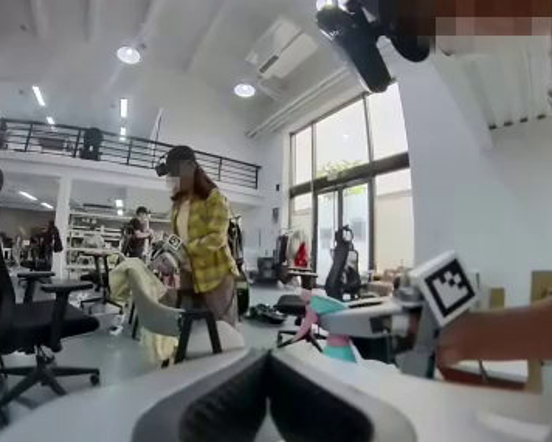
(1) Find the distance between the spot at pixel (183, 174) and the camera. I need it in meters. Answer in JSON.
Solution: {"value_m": 1.34}
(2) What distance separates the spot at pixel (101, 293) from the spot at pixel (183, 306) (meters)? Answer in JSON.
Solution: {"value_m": 2.46}
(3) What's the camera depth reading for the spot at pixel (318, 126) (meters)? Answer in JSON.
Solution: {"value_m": 6.25}
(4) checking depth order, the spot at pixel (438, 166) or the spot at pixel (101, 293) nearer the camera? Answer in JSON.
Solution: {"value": "spot at pixel (101, 293)"}
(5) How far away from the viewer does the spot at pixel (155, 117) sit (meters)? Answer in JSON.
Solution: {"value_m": 7.33}
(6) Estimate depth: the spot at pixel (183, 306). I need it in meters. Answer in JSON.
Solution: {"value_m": 1.27}
